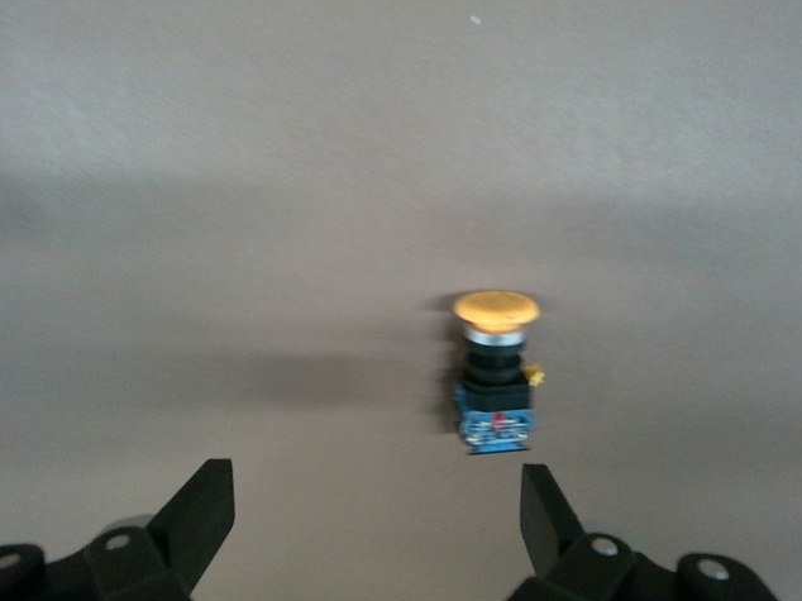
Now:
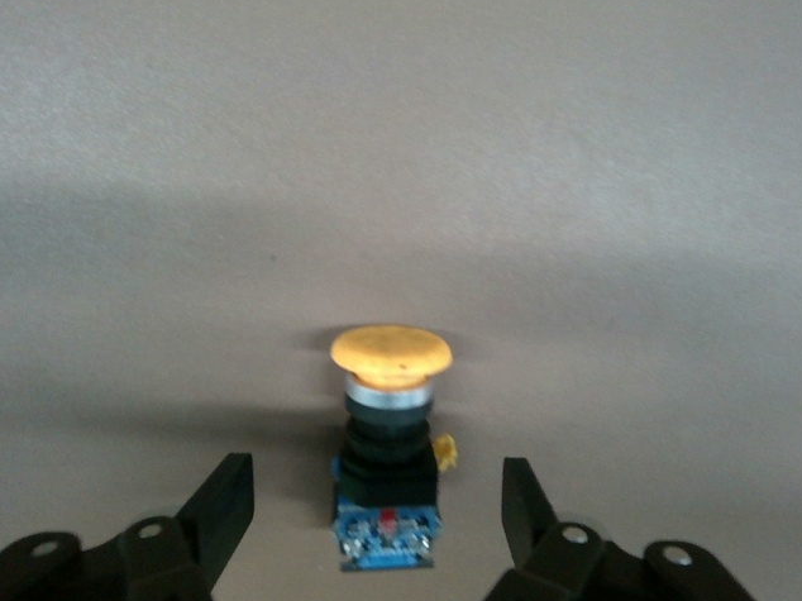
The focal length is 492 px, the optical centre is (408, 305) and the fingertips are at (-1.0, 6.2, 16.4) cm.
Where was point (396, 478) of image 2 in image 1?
[503, 392]
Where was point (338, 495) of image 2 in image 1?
[462, 405]
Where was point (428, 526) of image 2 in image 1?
[525, 423]
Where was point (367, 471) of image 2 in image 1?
[482, 388]
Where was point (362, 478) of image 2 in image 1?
[479, 393]
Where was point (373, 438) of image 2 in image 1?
[485, 366]
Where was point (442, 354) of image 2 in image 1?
[530, 309]
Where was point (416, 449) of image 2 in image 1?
[514, 372]
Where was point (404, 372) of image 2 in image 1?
[507, 321]
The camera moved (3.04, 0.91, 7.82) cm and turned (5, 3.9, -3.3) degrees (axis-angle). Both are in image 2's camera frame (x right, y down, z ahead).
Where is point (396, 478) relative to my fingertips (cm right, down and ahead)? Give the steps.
In image 1: (503, 392)
Lens distortion: small
Without the rotation = (503, 392) rotated by (-5, -3.9, 3.3) degrees = (464, 440)
Parallax in x = 464 - 396 = 68 px
Pixels from centre = 464 - 408 = 56 px
Depth = (focal length * move right - pixels from centre * move ahead) / parallax = (492 * 3.04 - 56 * 7.82) / 68 = (1495.68 - 437.92) / 68 = 1057.76 / 68 = 15.6 cm
Right of the camera = (x - centre x) * depth / focal length = (396 - 408) * 15.6 / 492 = -0.4 cm
Down from the camera = (y - centre y) * depth / focal length = (478 - 305) * 15.6 / 492 = 5.5 cm
From the fingertips = (right, down, depth) - fingertips = (-0.4, 5.5, 15.6) - (-1.0, 6.2, 16.4) = (0.6, -0.7, -0.8) cm
Would closing now pinch that exact spot? yes
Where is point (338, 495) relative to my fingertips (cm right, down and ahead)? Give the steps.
In image 1: (462, 405)
Lens distortion: small
Without the rotation = (462, 405) rotated by (-5, -3.9, 3.3) degrees = (422, 452)
Parallax in x = 422 - 338 = 84 px
Pixels from centre = 422 - 408 = 14 px
Depth = (focal length * move right - pixels from centre * move ahead) / parallax = (492 * 3.04 - 14 * 7.82) / 84 = (1495.68 - 109.48) / 84 = 1386.2 / 84 = 16.5 cm
Right of the camera = (x - centre x) * depth / focal length = (338 - 408) * 16.5 / 492 = -2.3 cm
Down from the camera = (y - centre y) * depth / focal length = (495 - 305) * 16.5 / 492 = 6.4 cm
From the fingertips = (right, down, depth) - fingertips = (-2.3, 6.4, 16.5) - (-1.0, 6.2, 16.4) = (-1.3, 0.2, 0.1) cm
Would closing now pinch that exact spot? yes
